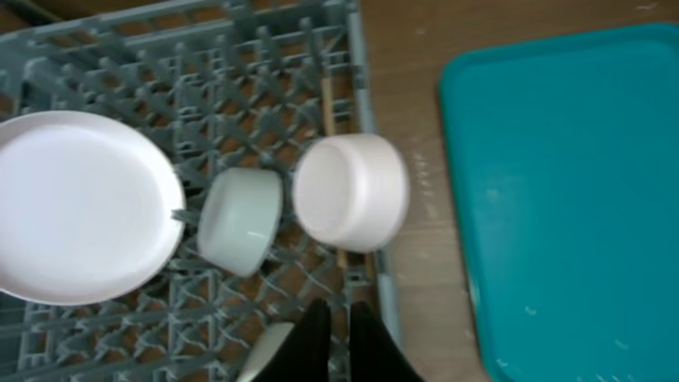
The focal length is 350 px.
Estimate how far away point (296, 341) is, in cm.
6.8
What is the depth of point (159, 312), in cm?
41.4
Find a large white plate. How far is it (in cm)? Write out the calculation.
Position in the image: (92, 194)
Endpoints: (92, 115), (92, 302)
Span in the image = 302 - 115 = 187 px
Real span ≈ 18.5 cm
Depth = focal length · real span / span in the image = 350 · 18.5 / 187 = 34.6 cm
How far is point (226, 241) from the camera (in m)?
0.323
